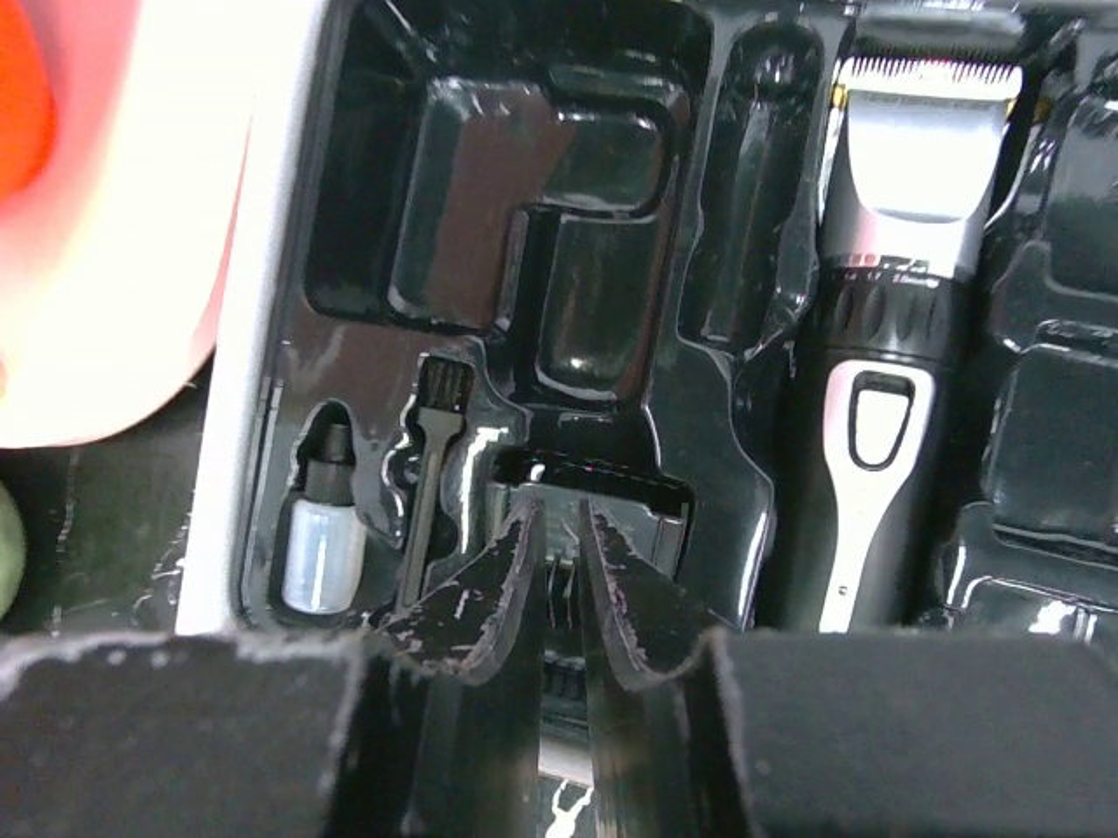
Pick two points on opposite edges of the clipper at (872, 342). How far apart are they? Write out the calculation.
Actual size: about 3.5 cm
Opposite edges: (805, 334), (958, 354)
Size in the image = sqrt((958 - 805)^2 + (354 - 334)^2) = 154 px
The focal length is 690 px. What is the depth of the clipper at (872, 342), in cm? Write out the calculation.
Distance from the camera = focal length * actual size / size in the image = 690 * 3.5 / 154 = 15.7 cm
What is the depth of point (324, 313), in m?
0.190
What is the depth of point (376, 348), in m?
0.186
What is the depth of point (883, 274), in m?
0.162
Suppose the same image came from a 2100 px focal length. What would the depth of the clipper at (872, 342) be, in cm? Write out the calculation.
Distance from the camera = focal length * actual size / size in the image = 2100 * 3.5 / 154 = 47.7 cm
